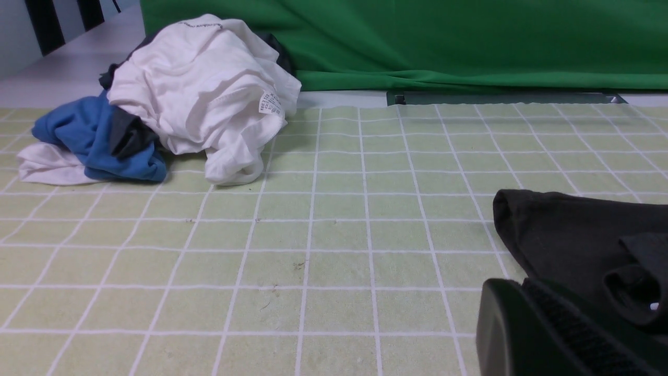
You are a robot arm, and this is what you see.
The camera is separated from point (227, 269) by 34 cm.
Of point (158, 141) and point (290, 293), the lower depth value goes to point (290, 293).
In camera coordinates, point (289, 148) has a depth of 50 cm.
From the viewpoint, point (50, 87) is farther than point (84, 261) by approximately 30 cm.
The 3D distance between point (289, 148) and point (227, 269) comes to 19 cm.
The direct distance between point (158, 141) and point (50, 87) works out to 29 cm.
